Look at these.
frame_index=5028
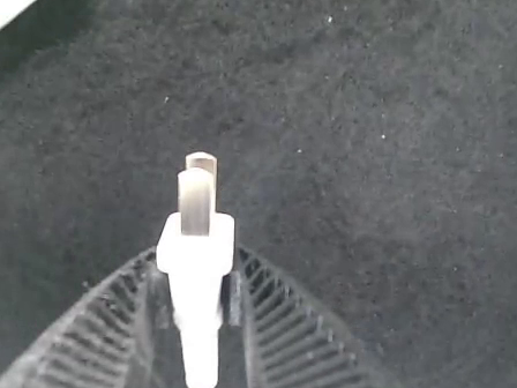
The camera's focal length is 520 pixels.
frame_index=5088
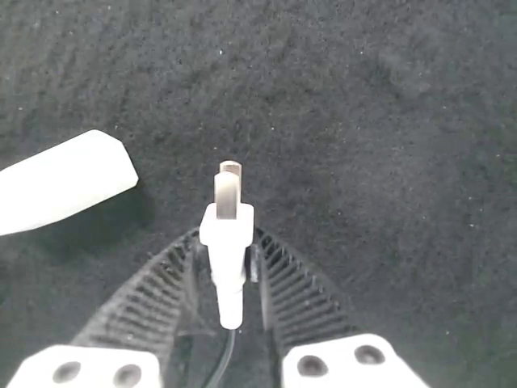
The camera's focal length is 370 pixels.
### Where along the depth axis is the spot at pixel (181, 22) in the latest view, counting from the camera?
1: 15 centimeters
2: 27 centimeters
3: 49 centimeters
1

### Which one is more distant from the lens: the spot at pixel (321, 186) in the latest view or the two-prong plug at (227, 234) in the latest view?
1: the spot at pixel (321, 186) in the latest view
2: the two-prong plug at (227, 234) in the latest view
1

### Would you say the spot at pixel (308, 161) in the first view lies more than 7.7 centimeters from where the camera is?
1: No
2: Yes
2

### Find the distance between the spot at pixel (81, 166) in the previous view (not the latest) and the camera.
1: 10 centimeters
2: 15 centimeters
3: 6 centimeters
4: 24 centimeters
2

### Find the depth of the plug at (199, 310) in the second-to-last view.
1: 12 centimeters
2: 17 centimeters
1

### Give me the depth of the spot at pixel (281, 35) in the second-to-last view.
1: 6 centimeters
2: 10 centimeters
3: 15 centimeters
3

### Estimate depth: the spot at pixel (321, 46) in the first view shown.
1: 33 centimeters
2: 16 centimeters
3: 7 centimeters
2

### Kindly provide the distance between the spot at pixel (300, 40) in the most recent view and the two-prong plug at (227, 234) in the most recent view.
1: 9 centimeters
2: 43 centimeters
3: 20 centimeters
1

